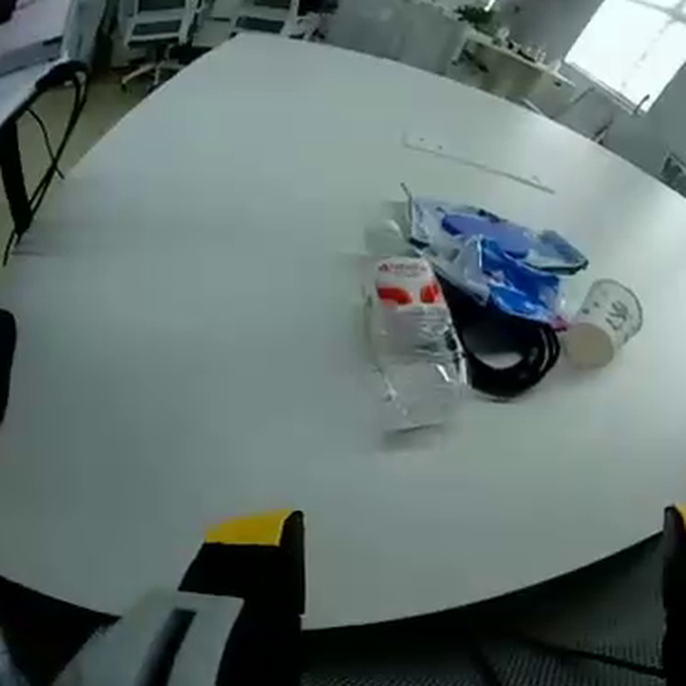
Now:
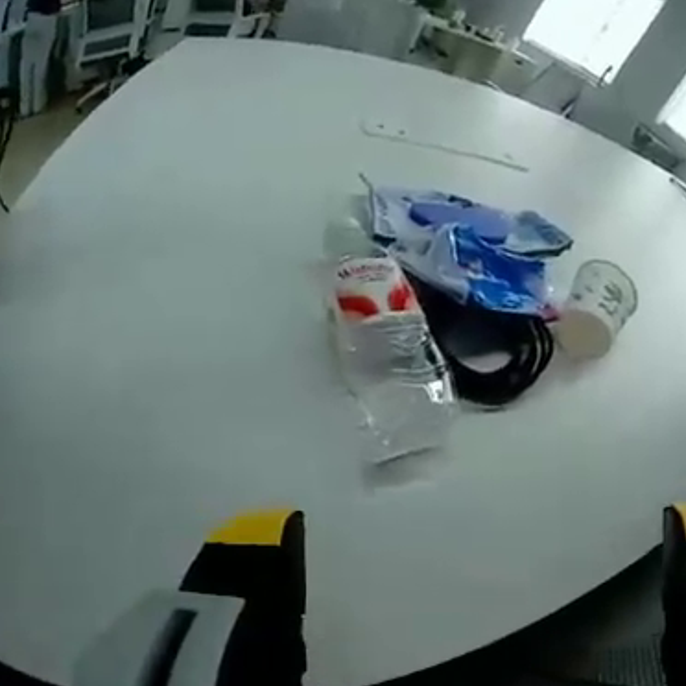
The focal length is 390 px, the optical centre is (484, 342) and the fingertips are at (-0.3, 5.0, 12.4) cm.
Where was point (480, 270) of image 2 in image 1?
[501, 279]
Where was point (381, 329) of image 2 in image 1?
[412, 316]
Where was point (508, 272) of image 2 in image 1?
[526, 283]
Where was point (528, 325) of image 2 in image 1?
[539, 332]
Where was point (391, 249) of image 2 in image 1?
[425, 252]
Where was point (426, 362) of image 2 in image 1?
[447, 349]
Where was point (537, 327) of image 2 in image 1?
[547, 334]
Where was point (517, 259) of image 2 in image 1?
[535, 272]
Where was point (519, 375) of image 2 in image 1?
[527, 373]
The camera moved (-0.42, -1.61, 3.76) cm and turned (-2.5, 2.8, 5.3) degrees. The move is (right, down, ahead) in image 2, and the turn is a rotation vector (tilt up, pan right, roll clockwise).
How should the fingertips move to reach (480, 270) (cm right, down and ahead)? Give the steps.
Same point in image 1: (501, 279)
Lens distortion: small
With the camera's turn undone = (501, 279) rotated by (2.5, -2.8, -5.3) degrees = (475, 261)
Shift in y = 261 - 270 = -9 px, too small to triangulate
Depth ~ 31.3 cm
Right of the camera = (x - centre x) * depth / focal length = (480 - 484) * 31.3 / 390 = -0.3 cm
Down from the camera = (y - centre y) * depth / focal length = (270 - 342) * 31.3 / 390 = -5.8 cm
Offset = (right, down, depth) - fingertips = (-0.3, -5.8, 31.3) - (-0.3, 5.0, 12.4) = (0.0, -10.8, 18.9) cm
Between the fingers? no
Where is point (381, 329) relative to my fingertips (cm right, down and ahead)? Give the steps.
Same point in image 1: (412, 316)
Lens distortion: small
With the camera's turn undone = (412, 316) rotated by (2.5, -2.8, -5.3) degrees = (389, 306)
Shift in y = 306 - 329 = -23 px
Pixels from centre = 306 - 342 = -36 px
Depth = (focal length * move down - pixels from centre * move ahead) / shift = (390 * (-1.61) - (-36) * 3.76) / (-23) = (-627.9 - (-135.36)) / (-23) = -492.54 / (-23) = 21.4 cm
Right of the camera = (x - centre x) * depth / focal length = (381 - 484) * 21.4 / 390 = -5.7 cm
Down from the camera = (y - centre y) * depth / focal length = (329 - 342) * 21.4 / 390 = -0.7 cm
Offset = (right, down, depth) - fingertips = (-5.7, -0.7, 21.4) - (-0.3, 5.0, 12.4) = (-5.4, -5.7, 9.0) cm
Between the fingers? no
